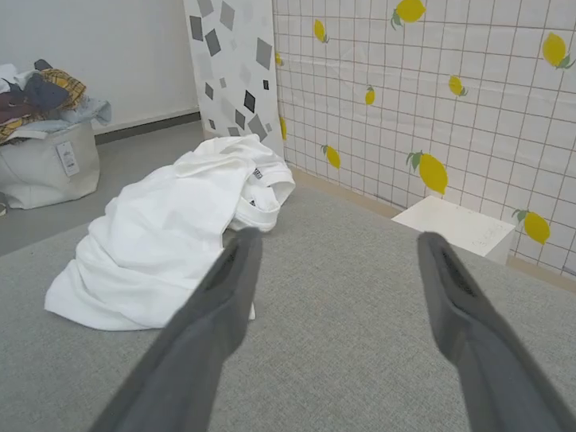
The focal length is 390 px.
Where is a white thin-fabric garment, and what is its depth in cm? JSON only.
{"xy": [149, 248], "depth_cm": 35.9}
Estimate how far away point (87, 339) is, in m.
0.302
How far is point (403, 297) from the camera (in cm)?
33.6
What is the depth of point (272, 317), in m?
0.313
